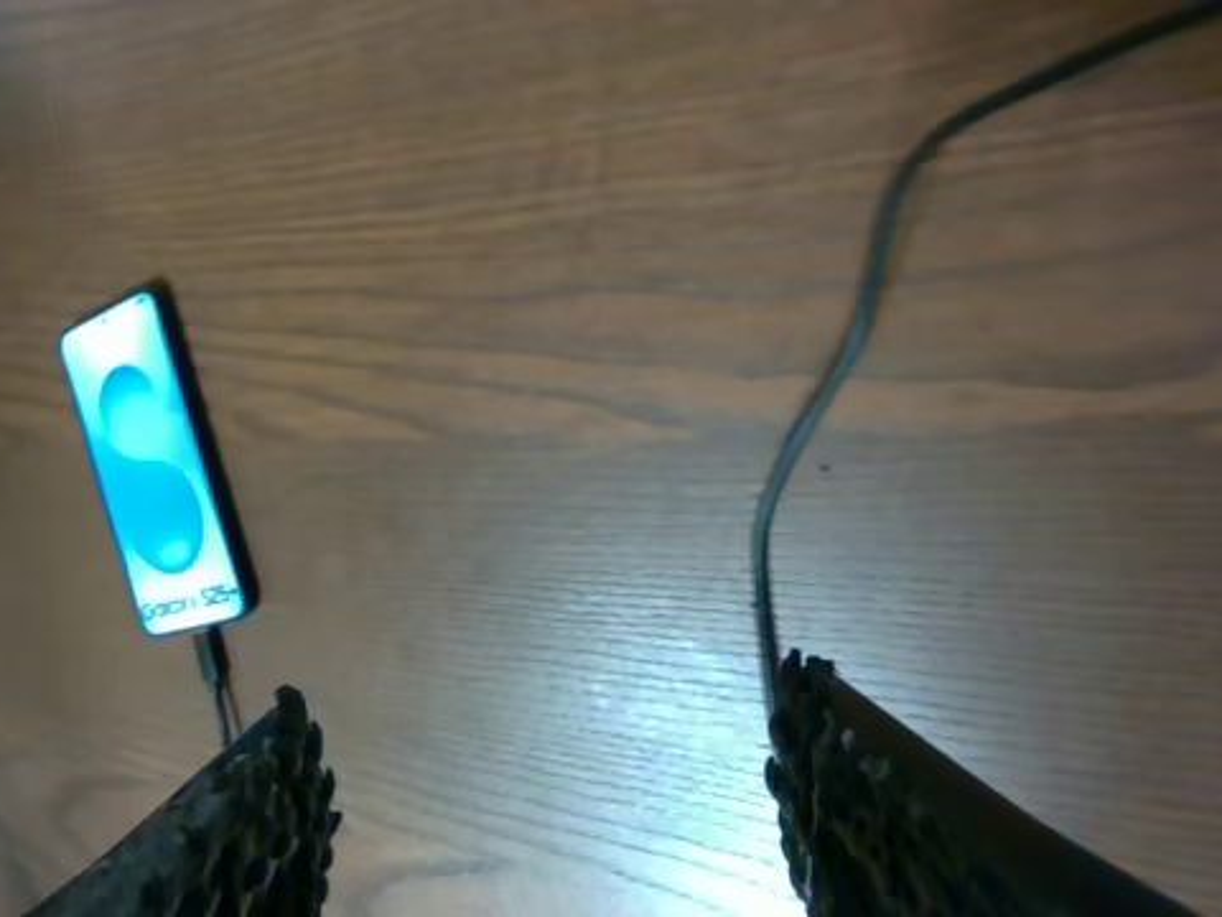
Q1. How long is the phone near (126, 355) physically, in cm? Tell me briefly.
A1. The real-world length of the phone near (126, 355) comes to approximately 15.5cm.

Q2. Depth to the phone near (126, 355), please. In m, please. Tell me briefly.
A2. The phone near (126, 355) appears at a camera distance of 0.382m.

